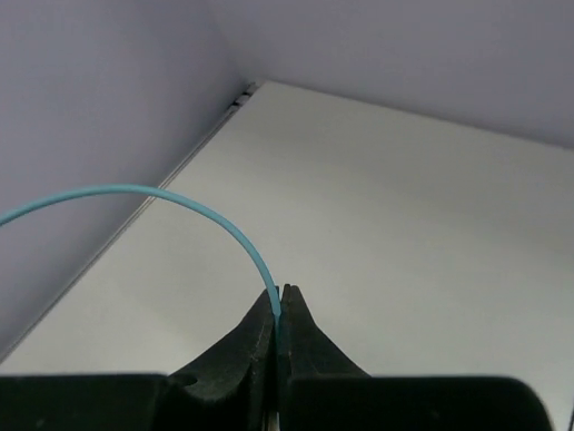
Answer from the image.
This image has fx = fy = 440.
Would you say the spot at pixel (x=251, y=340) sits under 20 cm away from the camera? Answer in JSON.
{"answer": true}

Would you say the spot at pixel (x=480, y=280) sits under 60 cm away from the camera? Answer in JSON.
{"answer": true}

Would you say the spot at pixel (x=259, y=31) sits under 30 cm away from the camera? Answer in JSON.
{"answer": false}

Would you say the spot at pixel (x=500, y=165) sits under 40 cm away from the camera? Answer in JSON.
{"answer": false}

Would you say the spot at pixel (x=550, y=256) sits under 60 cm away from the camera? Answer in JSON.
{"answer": true}

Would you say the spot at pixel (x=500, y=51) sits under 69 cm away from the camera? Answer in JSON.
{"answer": true}

